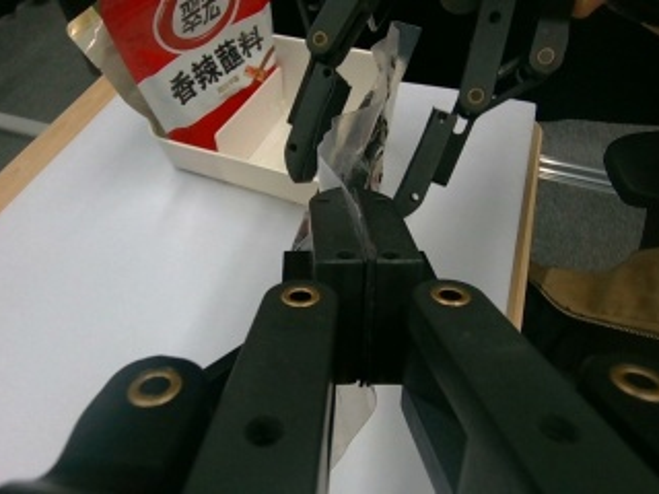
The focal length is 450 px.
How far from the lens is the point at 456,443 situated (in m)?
0.07

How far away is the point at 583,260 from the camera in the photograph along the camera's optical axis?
3.828 feet

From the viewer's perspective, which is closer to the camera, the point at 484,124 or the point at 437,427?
the point at 437,427

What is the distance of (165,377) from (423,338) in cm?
4.0

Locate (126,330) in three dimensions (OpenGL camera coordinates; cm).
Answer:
(-17.1, -7.0, -37.1)

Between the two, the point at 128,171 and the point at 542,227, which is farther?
the point at 542,227

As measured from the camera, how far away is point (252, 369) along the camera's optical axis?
0.06 m

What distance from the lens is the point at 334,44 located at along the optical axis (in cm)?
15.5

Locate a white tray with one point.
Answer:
(244, 155)

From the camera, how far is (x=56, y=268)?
414 mm

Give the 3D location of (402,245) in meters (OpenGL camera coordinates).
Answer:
(0.015, 0.000, -0.092)

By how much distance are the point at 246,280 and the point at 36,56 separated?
84.87 inches

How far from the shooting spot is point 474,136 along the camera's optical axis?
0.49 metres

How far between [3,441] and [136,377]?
1.186 ft

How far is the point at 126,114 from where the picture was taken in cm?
55.1

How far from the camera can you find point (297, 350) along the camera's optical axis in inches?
2.57

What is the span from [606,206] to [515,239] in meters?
1.06

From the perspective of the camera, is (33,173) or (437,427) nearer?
(437,427)
